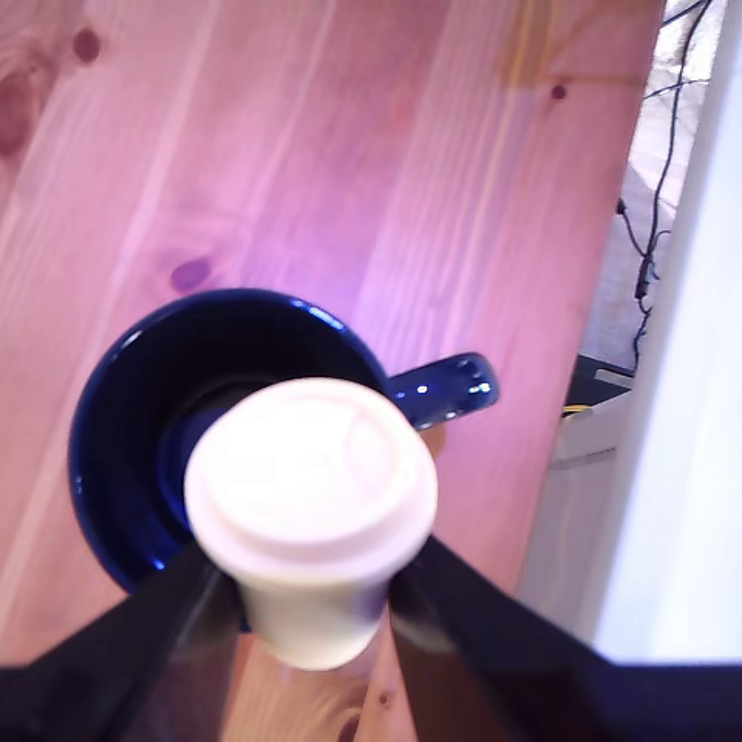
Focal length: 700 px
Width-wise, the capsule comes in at 1.3 inches.
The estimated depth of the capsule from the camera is 3.8 inches.
